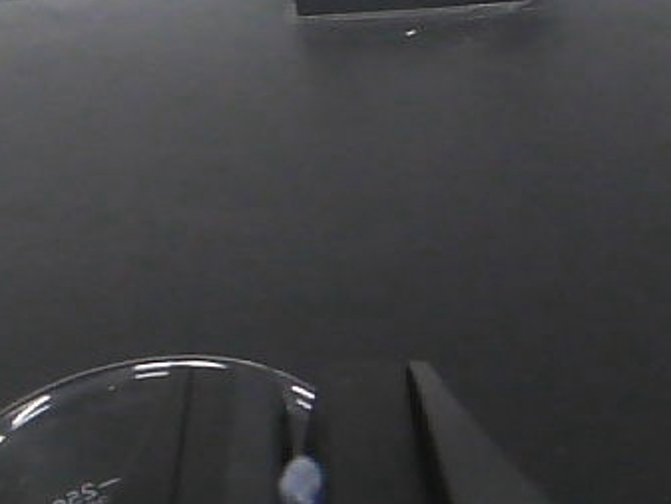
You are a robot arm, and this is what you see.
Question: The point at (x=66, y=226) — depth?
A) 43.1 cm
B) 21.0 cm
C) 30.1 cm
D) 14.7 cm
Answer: A

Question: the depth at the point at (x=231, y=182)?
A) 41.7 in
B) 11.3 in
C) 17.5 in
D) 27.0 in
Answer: C

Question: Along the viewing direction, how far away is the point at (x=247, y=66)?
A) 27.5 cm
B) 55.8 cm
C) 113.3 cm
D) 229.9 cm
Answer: B

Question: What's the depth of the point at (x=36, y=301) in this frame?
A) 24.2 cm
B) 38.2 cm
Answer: B

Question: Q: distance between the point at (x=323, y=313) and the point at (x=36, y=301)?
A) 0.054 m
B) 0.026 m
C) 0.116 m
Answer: C

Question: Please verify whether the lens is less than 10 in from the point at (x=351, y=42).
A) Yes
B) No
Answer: B

